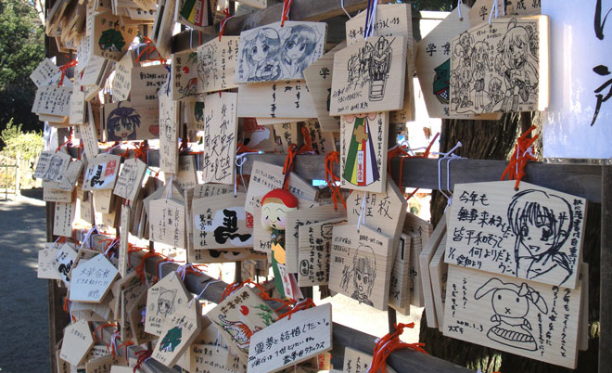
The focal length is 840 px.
Work out how far the hanging wooden tablet @ [517, 231] is from the white string @ [362, 212].
Answer:
~25 centimetres
Need the hanging wooden tablet @ [517, 231]'s length.
Answer:
~14 centimetres
How far away does the hanging wooden tablet @ [517, 231] sit from the point where this was shot?
Answer:
~86 centimetres
what is distance of the red cord tie @ [520, 158] to the camera
Answer:
~89 centimetres
